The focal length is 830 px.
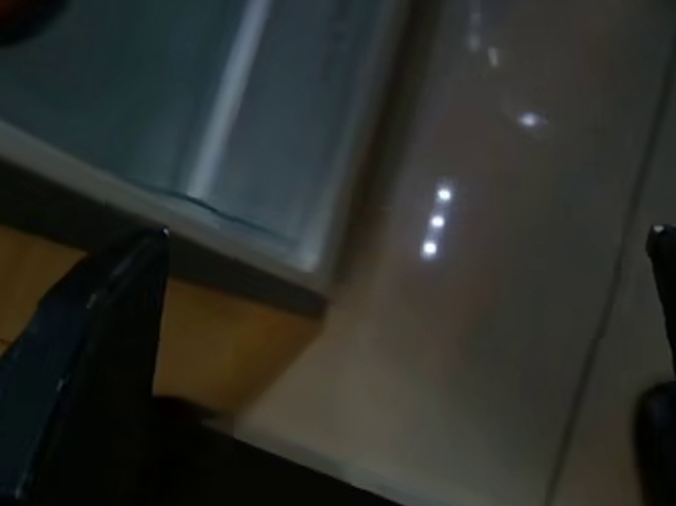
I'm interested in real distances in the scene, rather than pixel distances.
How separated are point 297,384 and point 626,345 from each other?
0.962ft

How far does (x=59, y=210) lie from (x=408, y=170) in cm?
41.5

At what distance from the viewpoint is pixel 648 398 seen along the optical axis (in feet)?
2.30

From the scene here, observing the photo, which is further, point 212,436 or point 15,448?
point 212,436

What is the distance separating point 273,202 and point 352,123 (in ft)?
0.37

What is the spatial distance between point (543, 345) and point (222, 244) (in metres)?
0.35

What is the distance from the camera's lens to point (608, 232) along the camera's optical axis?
28.01 inches

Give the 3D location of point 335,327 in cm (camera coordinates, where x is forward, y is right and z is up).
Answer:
(76.0, -0.2, -6.7)

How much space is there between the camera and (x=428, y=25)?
75.8cm

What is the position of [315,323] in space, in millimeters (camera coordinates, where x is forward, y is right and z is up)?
(766, -20, -64)

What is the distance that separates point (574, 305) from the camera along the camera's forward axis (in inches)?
28.08

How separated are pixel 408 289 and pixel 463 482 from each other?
0.17m

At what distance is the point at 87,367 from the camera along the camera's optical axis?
0.08 m

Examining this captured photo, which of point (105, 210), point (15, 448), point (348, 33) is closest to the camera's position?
point (15, 448)

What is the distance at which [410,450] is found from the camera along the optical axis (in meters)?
0.73

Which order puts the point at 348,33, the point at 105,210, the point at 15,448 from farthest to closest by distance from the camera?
the point at 348,33 > the point at 105,210 > the point at 15,448

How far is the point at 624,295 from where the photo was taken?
70.5 centimetres

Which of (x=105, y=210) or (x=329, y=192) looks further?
(x=329, y=192)

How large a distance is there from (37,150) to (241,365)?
0.47 metres

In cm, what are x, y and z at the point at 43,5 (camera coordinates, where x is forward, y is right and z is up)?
(51.9, -19.0, 16.0)

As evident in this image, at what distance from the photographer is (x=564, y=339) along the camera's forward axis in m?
0.71

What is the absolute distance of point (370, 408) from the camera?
747mm

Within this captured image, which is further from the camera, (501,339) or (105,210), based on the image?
(501,339)
